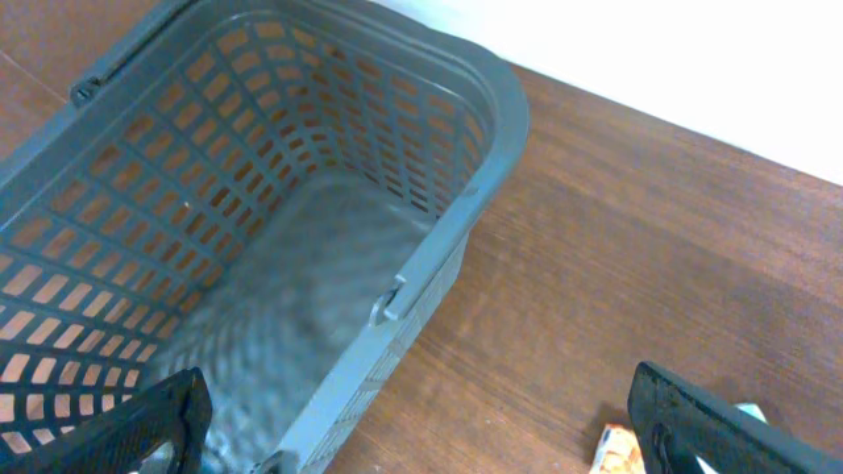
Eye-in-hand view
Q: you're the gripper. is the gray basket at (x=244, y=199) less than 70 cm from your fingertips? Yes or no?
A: Yes.
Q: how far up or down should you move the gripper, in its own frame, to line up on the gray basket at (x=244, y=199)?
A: Down: 9.8 cm.
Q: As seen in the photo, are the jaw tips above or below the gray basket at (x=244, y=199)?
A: Below.
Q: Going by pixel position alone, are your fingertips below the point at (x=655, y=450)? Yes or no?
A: No.
